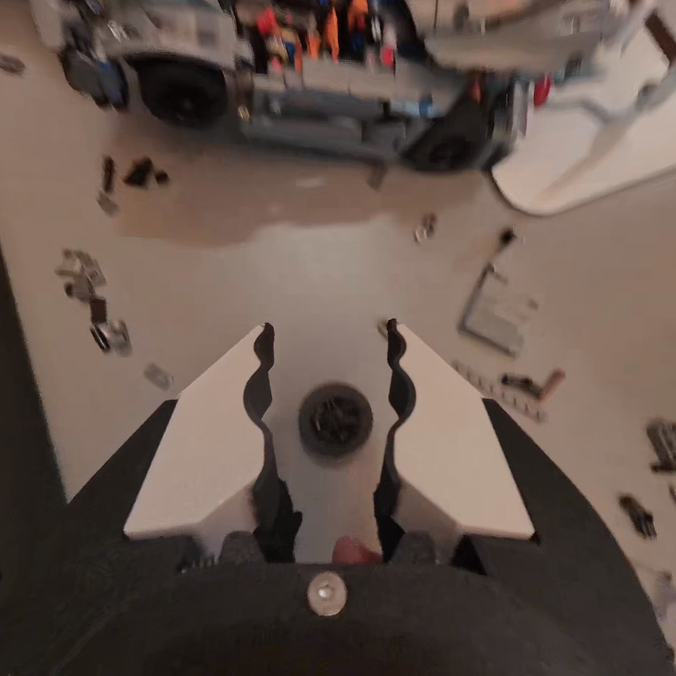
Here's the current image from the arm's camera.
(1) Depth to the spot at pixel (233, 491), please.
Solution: 65 mm
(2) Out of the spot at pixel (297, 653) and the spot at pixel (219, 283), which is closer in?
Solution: the spot at pixel (297, 653)
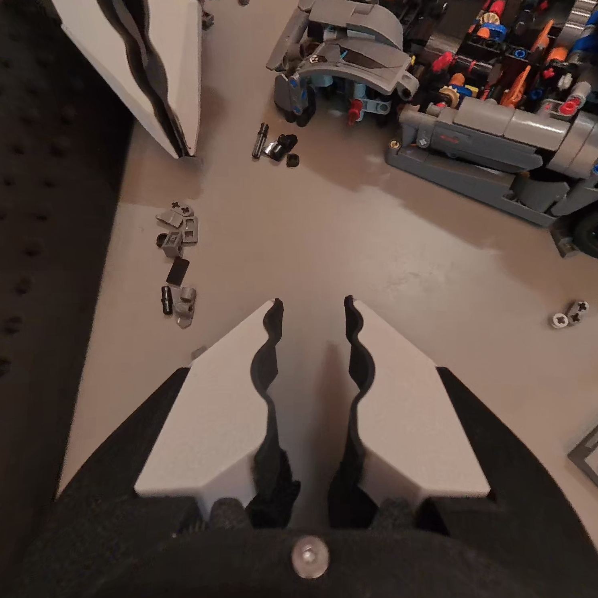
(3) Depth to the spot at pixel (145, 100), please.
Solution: 176 mm
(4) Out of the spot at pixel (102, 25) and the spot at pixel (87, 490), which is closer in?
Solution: the spot at pixel (87, 490)
